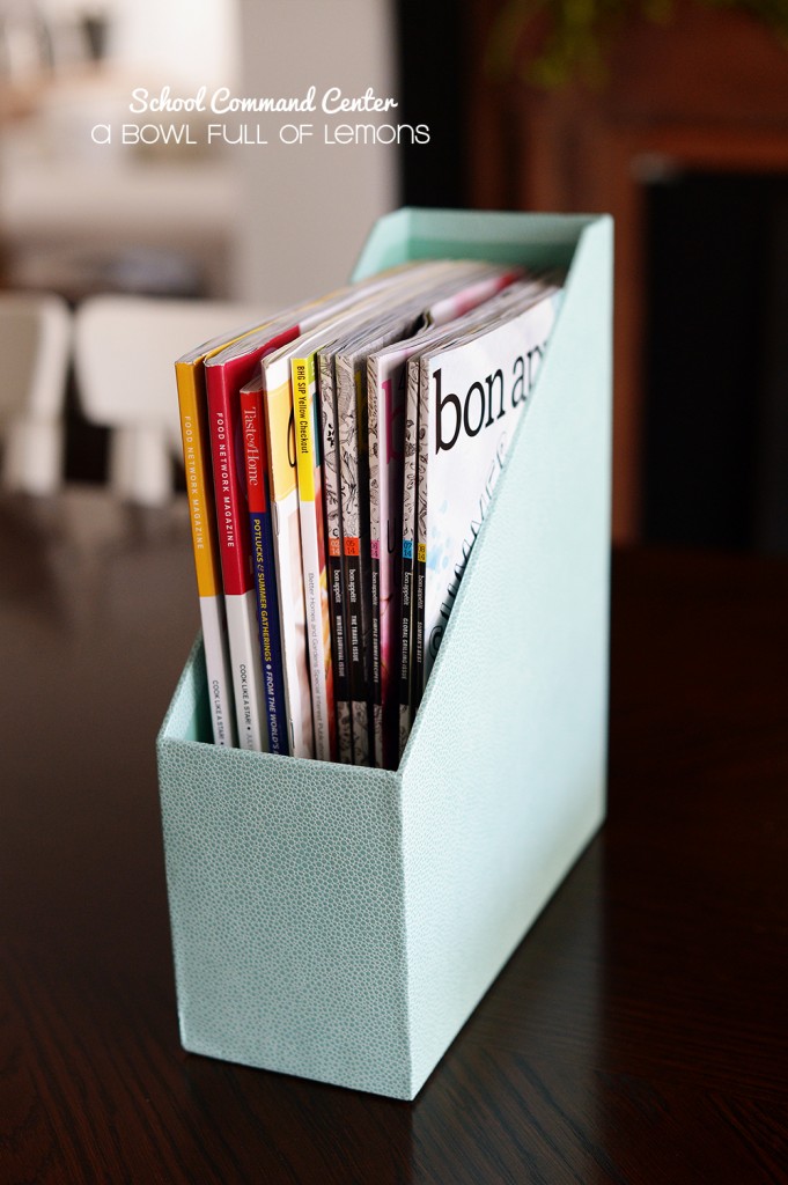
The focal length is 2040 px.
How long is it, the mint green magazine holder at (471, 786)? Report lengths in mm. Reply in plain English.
The real-world length of the mint green magazine holder at (471, 786) comes to approximately 375 mm.
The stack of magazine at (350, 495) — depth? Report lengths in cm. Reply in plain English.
The stack of magazine at (350, 495) is at a depth of 81.0 cm.
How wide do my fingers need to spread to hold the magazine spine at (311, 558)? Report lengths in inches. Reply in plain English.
Edge to edge, the magazine spine at (311, 558) spans 0.3 in.
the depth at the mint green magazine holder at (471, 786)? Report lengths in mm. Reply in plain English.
Seen from the camera, the mint green magazine holder at (471, 786) lies at a depth of 844 mm.
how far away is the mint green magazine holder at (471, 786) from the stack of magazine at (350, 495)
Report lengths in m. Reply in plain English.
The segment joining the stack of magazine at (350, 495) and the mint green magazine holder at (471, 786) has a length of 0.133 m.
